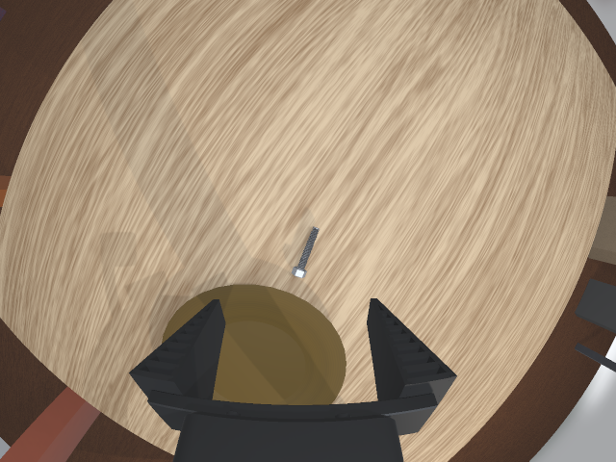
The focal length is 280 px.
[request] Distance-wise, which is closer to the fingertips: the point at [428, 52] or the plate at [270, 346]?
A) the plate
B) the point at [428, 52]
[reply] A)
[request] Robot, how far forward along the gripper's axis is the bolt from your fingertips?
A) 36 centimeters
B) 19 centimeters
C) 10 centimeters
[reply] B)
[request] If the jaws kept going straight ahead, would they pass within 4 centimeters of the point at [306, 242]?
A) Yes
B) No
[reply] B)
